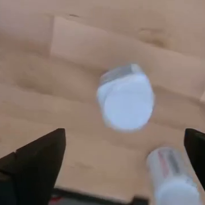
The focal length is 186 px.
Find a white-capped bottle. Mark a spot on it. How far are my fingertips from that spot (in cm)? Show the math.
Where the fingertips would meet: at (128, 135), depth ≈ 10.9 cm
White-capped bottle: at (125, 102), depth ≈ 14.6 cm
Forward = object depth - fingertip depth = 14.6 - 10.9 = 3.7 cm
Right of the fingertips ≈ 0.2 cm
Down from the fingertips ≈ -1.9 cm
Straight-line distance = sqrt(forward^2 + right^2 + down^2) = sqrt(3.7^2 + 0.2^2 + (-1.9)^2) = 4.2 cm
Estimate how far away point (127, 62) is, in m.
0.214
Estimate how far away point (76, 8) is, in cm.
19.4
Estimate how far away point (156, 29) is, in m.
0.199
